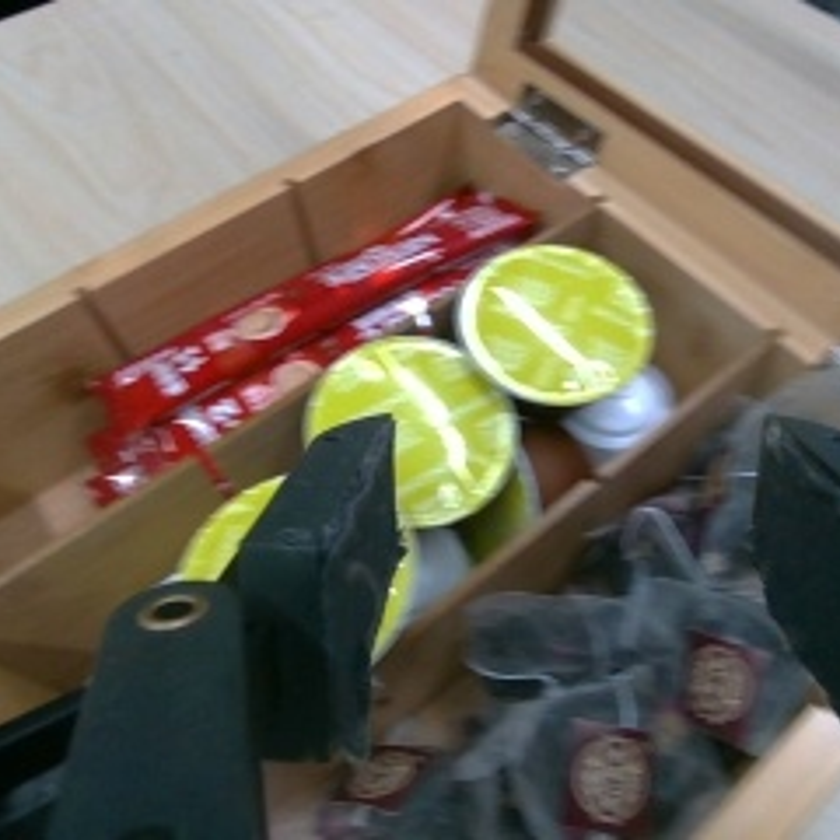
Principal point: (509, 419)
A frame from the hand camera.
Q: Write the position of the capsules relative to the camera as x, y, z, in mm, using the axes x right, y down, z forward.
A: [13, -26, 209]
